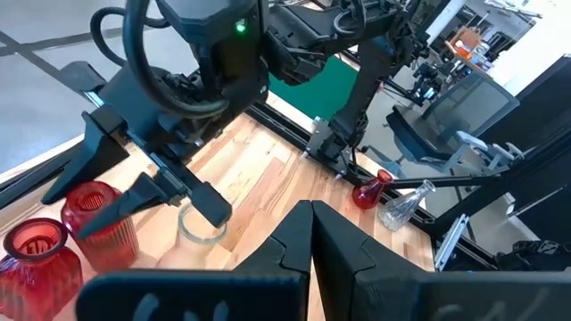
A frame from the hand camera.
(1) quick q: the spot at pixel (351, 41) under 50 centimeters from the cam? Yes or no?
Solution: yes
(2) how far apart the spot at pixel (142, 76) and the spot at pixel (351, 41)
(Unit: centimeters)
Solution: 26 centimeters
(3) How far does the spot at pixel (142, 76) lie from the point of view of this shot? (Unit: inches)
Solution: 6 inches
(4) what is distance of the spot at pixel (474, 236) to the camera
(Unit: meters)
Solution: 2.77 meters
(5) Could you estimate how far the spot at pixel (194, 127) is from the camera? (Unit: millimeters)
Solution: 214 millimeters
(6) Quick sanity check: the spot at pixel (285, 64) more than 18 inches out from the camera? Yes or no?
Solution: no
